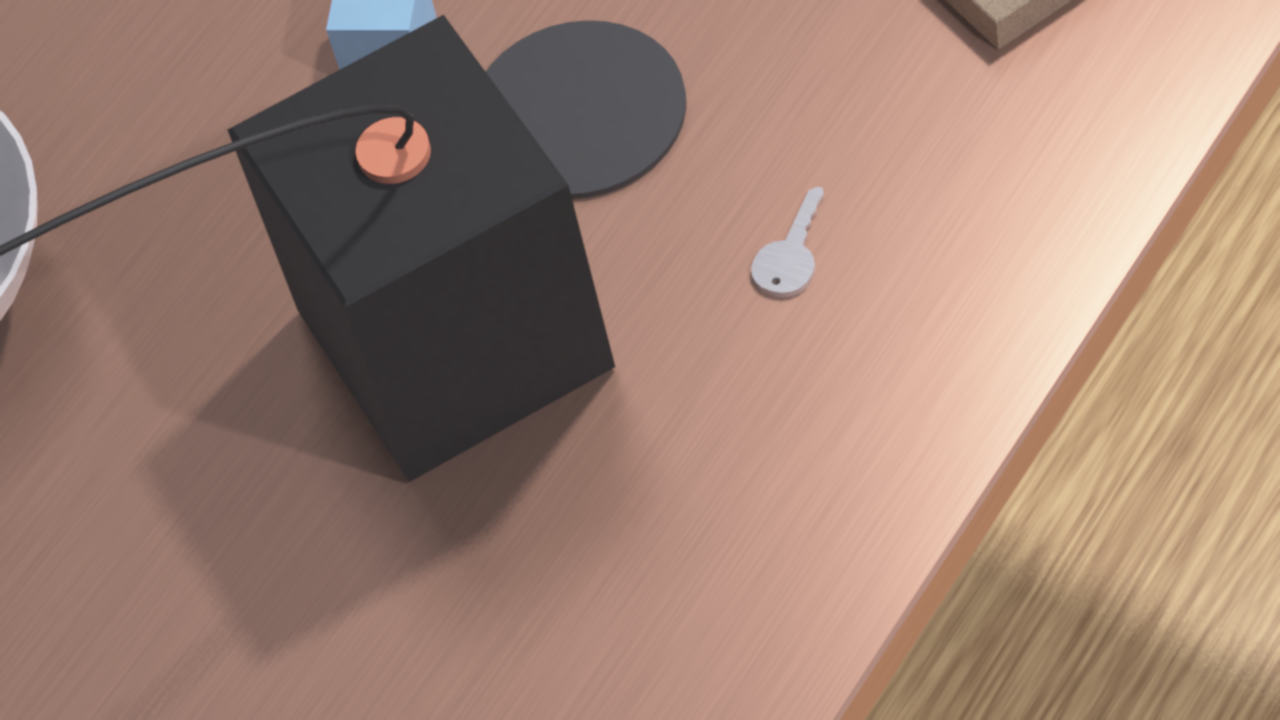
* **the key at <789, 255> camera depth:** 152 centimetres
* **the coaster at <594, 100> depth from viewpoint:** 158 centimetres
* **nearer of pixel <532, 168> and pixel <544, 41>:** pixel <532, 168>
* **pixel <322, 207> observed depth:** 140 centimetres
* **depth of pixel <642, 603>:** 144 centimetres
* **pixel <330, 246> z distance from camera:** 139 centimetres
